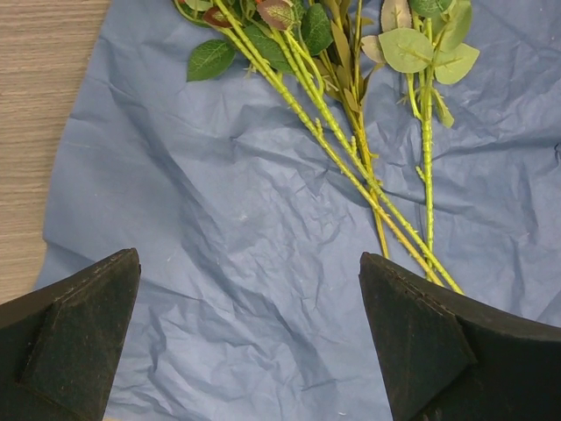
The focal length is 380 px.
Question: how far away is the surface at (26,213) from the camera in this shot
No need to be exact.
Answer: The depth is 0.27 metres.

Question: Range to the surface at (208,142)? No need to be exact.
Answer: Close to 0.29 metres.

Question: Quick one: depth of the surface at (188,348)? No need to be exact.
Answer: 0.30 metres from the camera.

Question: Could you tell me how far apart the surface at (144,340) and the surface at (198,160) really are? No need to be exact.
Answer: 0.15 metres or so.

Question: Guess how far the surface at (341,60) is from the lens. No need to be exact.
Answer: It's about 0.28 metres away.

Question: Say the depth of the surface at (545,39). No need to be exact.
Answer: About 0.31 metres from the camera.

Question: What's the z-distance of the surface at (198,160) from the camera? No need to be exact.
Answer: The camera is 0.29 metres from the surface at (198,160).

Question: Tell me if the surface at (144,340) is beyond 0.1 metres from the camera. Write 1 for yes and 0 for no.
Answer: 1

